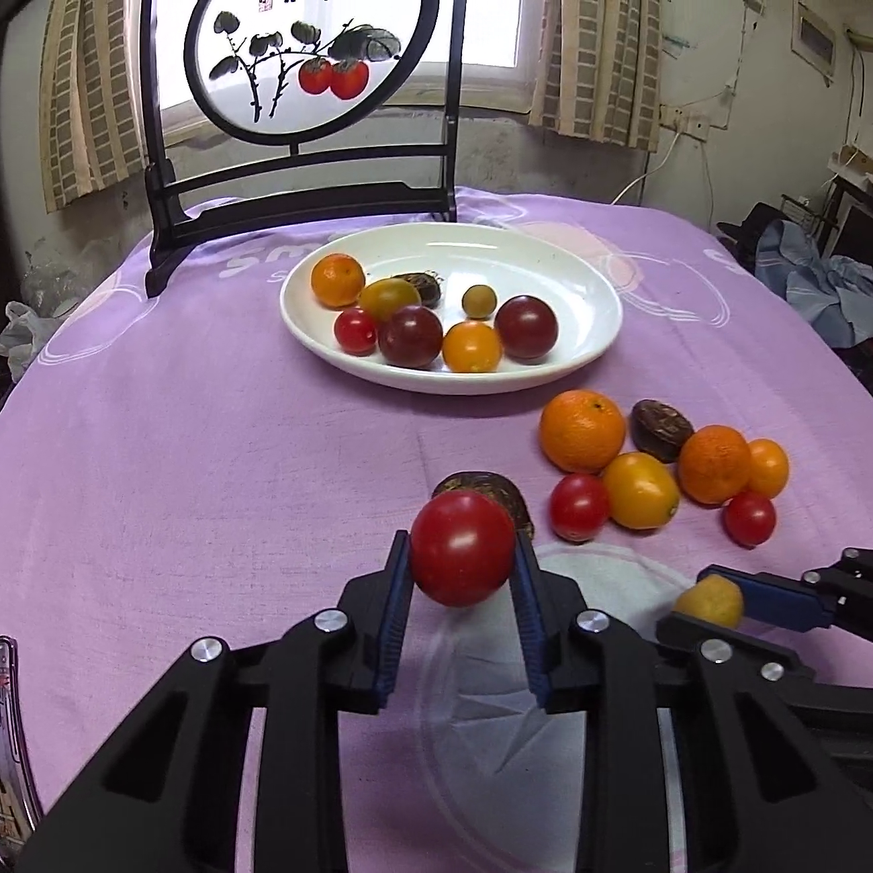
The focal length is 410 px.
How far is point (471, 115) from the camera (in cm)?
79.3
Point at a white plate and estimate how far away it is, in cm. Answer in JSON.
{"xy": [512, 262], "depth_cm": 36.4}
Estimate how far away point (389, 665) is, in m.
0.075
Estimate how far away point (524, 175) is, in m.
0.936
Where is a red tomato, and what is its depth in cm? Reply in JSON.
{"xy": [460, 534], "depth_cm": 10.4}
